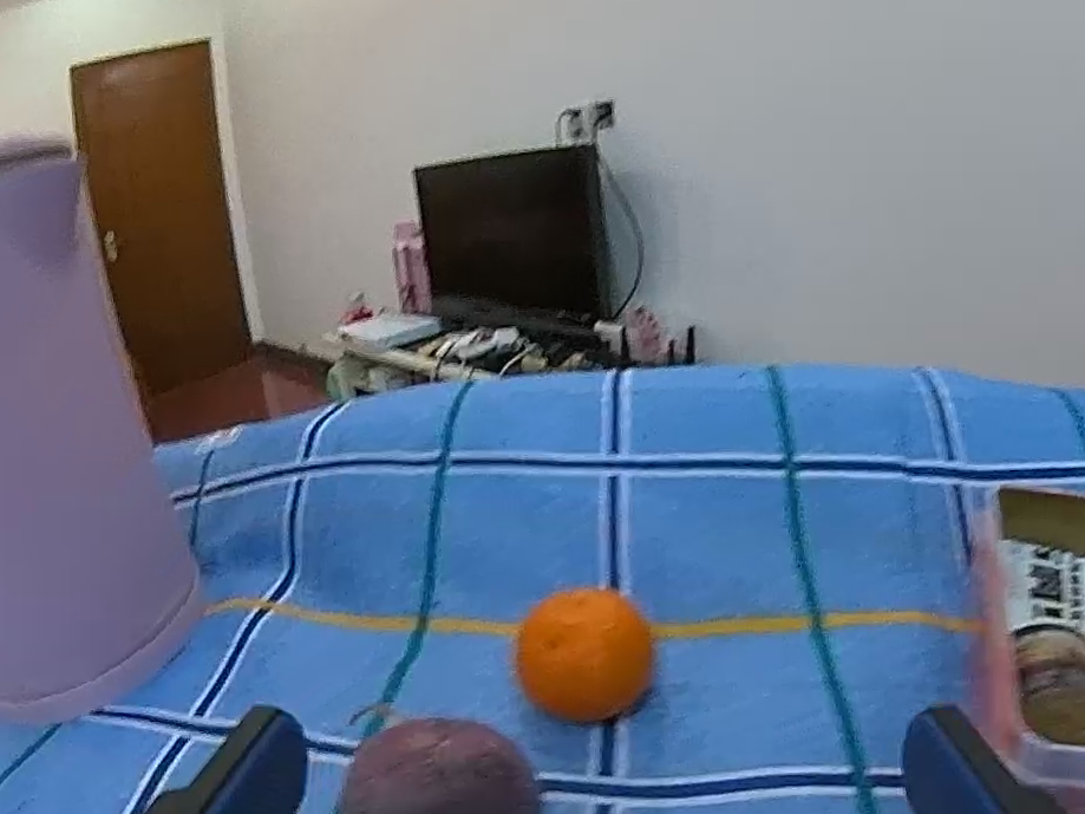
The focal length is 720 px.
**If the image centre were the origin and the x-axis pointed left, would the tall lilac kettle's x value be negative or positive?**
positive

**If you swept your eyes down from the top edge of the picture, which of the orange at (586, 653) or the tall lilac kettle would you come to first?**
the tall lilac kettle

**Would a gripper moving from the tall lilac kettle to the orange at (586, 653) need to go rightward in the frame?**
yes

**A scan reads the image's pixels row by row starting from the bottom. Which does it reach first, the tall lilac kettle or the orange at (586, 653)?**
the orange

